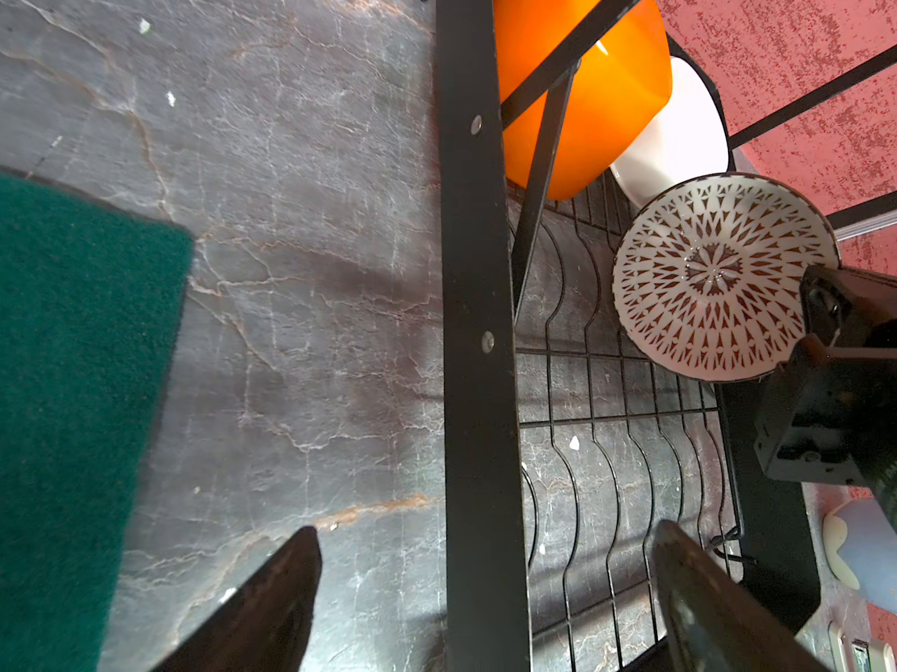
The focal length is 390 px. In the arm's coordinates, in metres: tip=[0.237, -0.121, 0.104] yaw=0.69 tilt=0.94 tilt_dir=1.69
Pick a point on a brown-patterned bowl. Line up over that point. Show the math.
Brown-patterned bowl: at (718, 278)
Going straight down, the gripper lands at: (347, 504)
Error right in the image ≈ 0.198 m
Error up in the image ≈ 0.116 m
Image right, in the arm's axes = (cos(yaw), sin(yaw)) = (cos(0.69), sin(0.69)) = (0.771, 0.637)
Image up, in the arm's axes = (-sin(yaw), cos(yaw)) = (-0.637, 0.771)
Move = error right * image right + error up * image up = 0.198 * (0.771, 0.637) + 0.116 * (-0.637, 0.771) = (0.079, 0.216) m
Target = tip + move = (0.237, -0.121) + (0.079, 0.216) = (0.316, 0.095) m
Length of the move = sqrt(0.079^2 + 0.216^2) = 0.230 m
Lined up before the move (within 0.02 m)? 0.230 >= 0.02, so no
